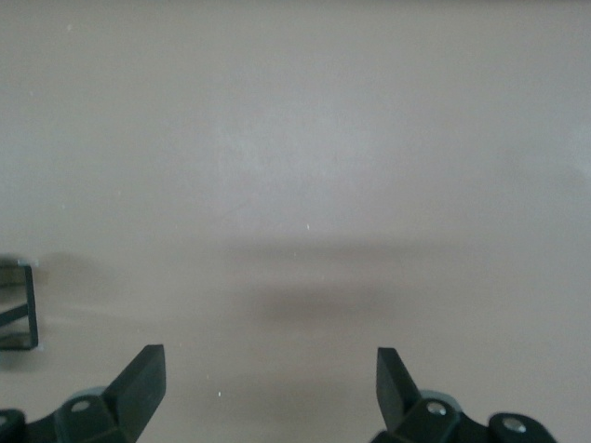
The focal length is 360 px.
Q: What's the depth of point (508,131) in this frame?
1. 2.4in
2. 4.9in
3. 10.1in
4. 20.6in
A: 4.
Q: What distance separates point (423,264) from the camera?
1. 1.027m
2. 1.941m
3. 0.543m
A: 3.
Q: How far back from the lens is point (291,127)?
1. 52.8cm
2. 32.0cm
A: 1.
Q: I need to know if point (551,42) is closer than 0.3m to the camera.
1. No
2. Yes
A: 1.
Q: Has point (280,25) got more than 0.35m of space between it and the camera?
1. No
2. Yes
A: 2.
